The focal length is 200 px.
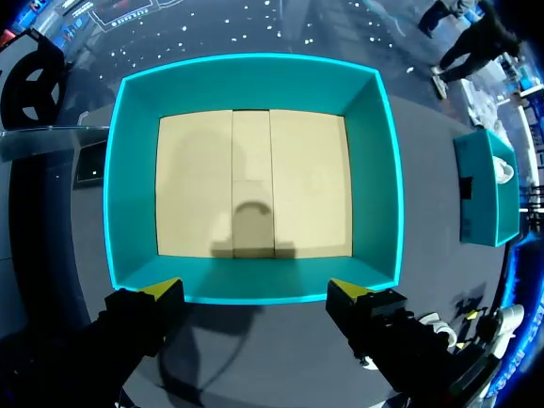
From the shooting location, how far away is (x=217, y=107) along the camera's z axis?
1.037ft

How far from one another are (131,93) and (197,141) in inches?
5.89

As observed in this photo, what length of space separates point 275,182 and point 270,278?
0.521 feet

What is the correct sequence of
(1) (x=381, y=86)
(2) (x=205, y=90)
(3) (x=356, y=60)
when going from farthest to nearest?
1. (3) (x=356, y=60)
2. (2) (x=205, y=90)
3. (1) (x=381, y=86)

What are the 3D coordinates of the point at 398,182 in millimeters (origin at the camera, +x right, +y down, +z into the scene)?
(157, -27, 211)

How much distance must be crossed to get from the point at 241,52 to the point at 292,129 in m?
0.219

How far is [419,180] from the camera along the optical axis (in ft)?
1.190

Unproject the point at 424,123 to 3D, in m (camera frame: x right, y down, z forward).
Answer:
(0.390, -0.209, 0.369)

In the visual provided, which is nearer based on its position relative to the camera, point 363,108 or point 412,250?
point 363,108

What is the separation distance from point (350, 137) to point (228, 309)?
39.0 centimetres

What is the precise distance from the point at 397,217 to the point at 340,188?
14.2cm

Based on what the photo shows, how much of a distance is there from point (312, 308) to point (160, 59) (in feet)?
2.094

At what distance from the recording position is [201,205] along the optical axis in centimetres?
32.4

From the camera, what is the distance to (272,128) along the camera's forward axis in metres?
0.334

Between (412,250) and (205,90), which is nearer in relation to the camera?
(205,90)

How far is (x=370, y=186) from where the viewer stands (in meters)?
0.280

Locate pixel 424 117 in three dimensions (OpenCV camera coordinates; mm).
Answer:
(398, -230, 370)

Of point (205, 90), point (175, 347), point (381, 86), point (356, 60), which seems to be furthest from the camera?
point (356, 60)

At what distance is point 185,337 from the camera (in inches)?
12.55

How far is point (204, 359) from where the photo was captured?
32.0cm

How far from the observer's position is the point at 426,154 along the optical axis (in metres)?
0.367

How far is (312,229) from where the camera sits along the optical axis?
33.7 centimetres
